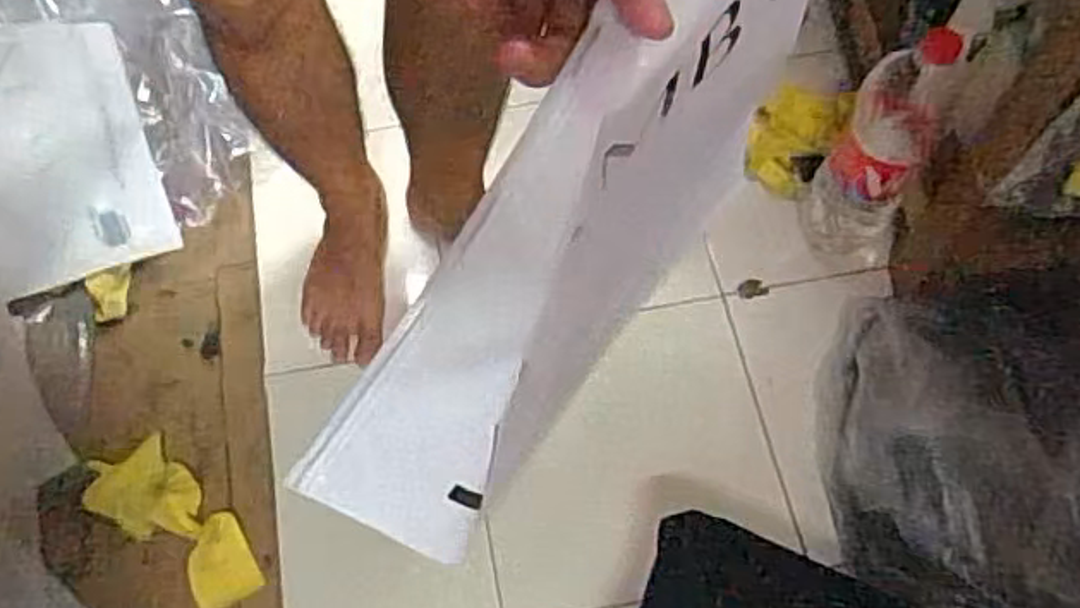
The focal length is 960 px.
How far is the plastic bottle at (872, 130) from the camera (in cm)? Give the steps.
Opposite edges: (936, 26), (826, 259)
Physical size ~ 25.9 cm
Apparent size = sqrt((936 - 826)**2 + (259 - 26)**2) = 258 px
Depth = focal length * physical size / apparent size = 960 * 25.9 / 258 = 96.4 cm
